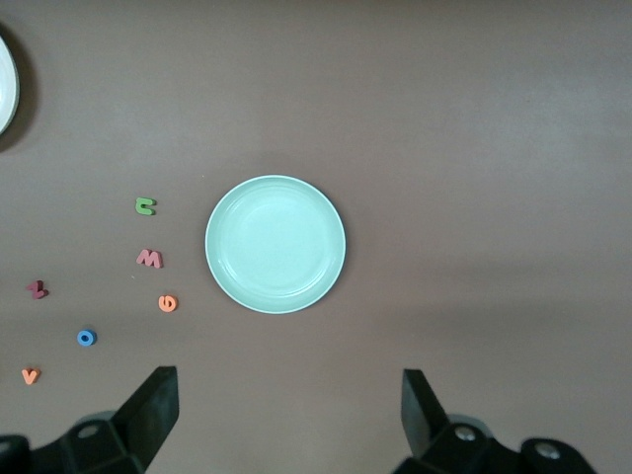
Q: Distance from the point at x=481, y=114 to the point at x=94, y=457 (inches)?
A: 22.4 inches
Q: I need to know which is nearer the camera, the point at x=86, y=224 or the point at x=94, y=457.
A: the point at x=94, y=457
Q: Need the farther of the point at x=173, y=444 and the point at x=162, y=38 from the camera.
A: the point at x=173, y=444
Q: i need the depth for the point at x=481, y=114
I need it in inches.
A: 20.9 inches
